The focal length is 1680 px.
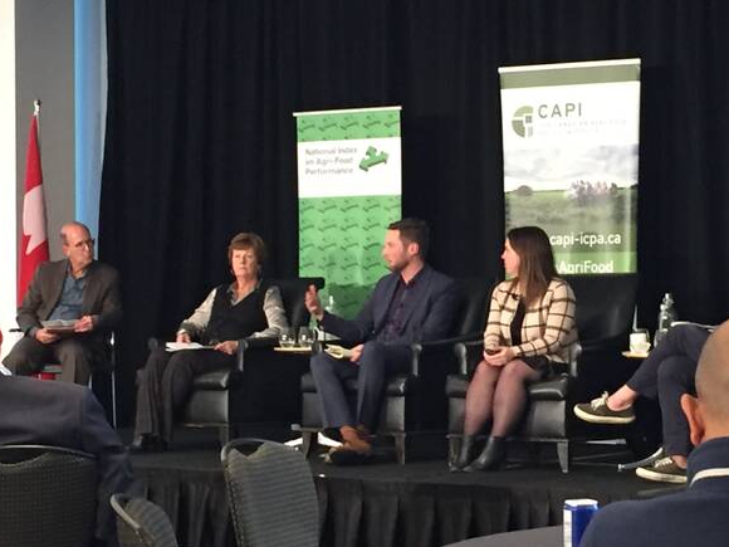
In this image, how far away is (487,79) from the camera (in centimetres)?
896

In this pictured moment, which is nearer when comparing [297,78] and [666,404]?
[666,404]

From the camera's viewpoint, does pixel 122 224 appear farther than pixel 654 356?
Yes

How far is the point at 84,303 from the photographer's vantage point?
894 centimetres

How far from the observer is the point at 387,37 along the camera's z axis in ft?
30.6

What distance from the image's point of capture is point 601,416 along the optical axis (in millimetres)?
6736

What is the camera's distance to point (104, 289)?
890 centimetres

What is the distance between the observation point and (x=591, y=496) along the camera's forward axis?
6.03m

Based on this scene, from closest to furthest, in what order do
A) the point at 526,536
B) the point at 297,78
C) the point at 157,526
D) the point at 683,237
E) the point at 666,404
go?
the point at 157,526
the point at 526,536
the point at 666,404
the point at 683,237
the point at 297,78

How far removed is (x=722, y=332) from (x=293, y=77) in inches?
306

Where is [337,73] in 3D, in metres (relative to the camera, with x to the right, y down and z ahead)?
(-0.15, -1.13, 9.56)

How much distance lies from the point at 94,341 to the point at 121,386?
1.57 meters

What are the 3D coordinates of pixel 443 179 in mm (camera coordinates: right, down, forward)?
(428, -514, 9162)

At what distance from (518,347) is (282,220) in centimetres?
310

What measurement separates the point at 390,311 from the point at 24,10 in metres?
3.75

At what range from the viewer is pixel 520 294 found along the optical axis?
7.09 m

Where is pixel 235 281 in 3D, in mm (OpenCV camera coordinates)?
(-667, 39, 8794)

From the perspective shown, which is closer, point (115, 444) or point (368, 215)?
point (115, 444)

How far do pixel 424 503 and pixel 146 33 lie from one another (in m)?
4.72

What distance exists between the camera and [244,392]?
8.02 metres

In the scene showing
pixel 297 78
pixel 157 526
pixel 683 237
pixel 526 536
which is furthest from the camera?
pixel 297 78

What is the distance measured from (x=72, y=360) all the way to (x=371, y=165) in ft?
6.13

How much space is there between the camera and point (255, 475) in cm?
312
